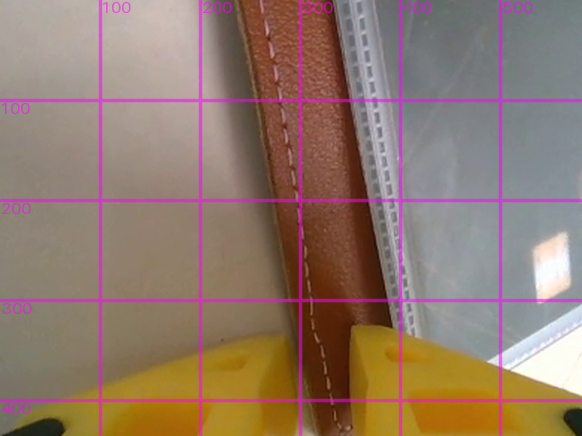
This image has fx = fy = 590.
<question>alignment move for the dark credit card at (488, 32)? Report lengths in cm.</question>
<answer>Just 3 cm right and 5 cm up.</answer>
